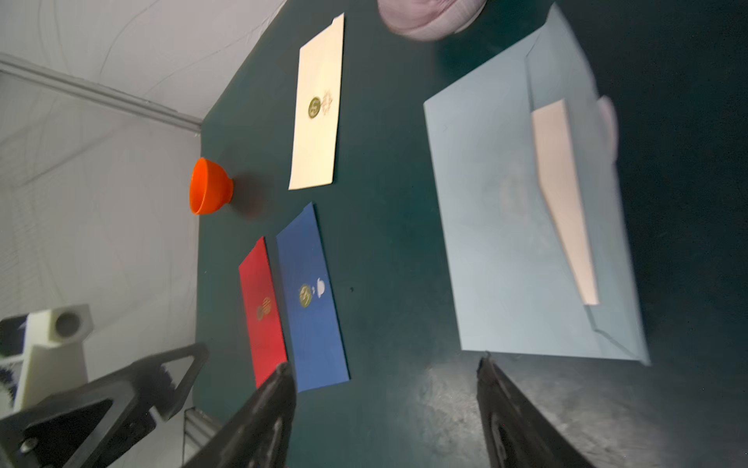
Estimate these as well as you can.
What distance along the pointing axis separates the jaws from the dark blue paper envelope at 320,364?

0.164 metres

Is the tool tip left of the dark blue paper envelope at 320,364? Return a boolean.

false

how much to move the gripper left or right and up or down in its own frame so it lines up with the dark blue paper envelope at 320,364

left 0.077 metres and down 0.204 metres

